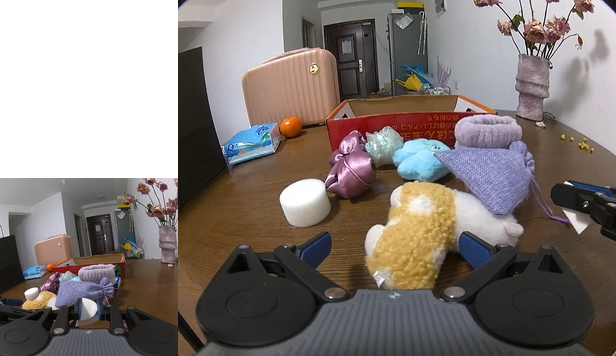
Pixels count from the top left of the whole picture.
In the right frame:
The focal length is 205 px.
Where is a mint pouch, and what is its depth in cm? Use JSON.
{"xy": [383, 148], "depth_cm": 29.5}
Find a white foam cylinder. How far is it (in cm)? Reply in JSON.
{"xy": [305, 202], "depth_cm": 20.4}
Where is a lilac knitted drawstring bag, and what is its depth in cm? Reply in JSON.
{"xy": [490, 175], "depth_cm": 16.3}
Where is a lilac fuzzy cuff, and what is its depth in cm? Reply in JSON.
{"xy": [487, 131], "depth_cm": 21.7}
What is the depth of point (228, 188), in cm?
29.5
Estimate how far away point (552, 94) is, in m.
0.630
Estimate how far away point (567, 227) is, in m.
0.179
